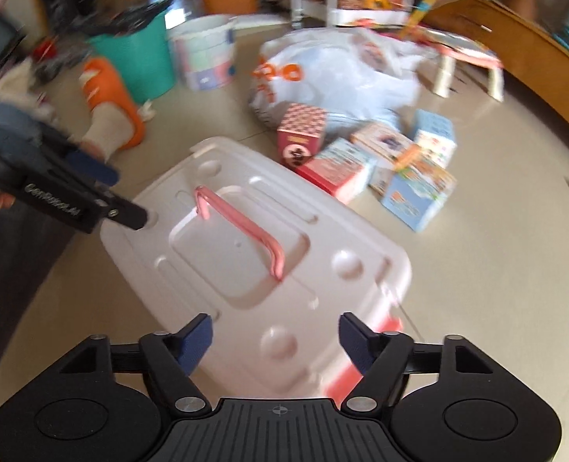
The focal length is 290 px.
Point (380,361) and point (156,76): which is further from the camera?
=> point (156,76)
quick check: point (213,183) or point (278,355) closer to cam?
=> point (278,355)
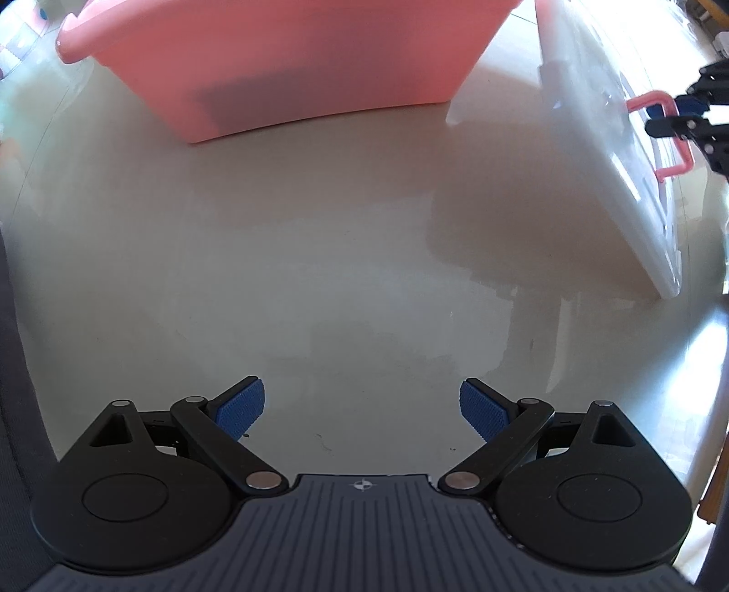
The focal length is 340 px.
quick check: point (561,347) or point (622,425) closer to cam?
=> point (622,425)
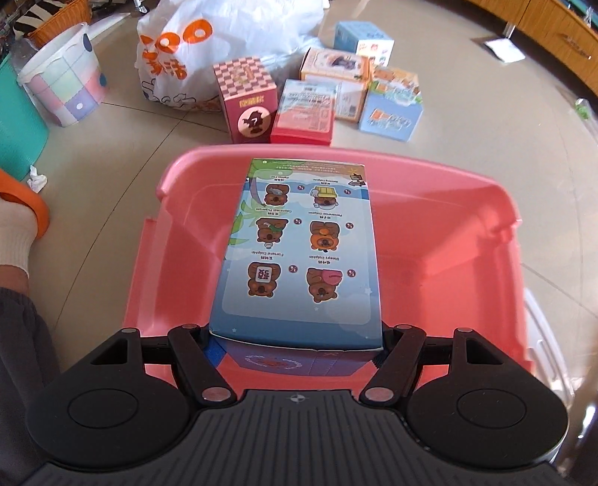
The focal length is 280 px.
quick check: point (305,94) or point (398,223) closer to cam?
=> point (398,223)
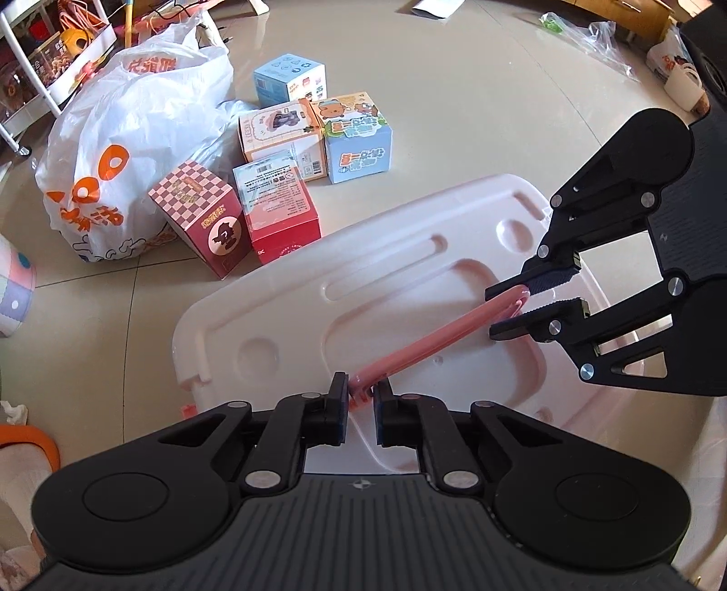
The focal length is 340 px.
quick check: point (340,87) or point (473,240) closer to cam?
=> point (473,240)
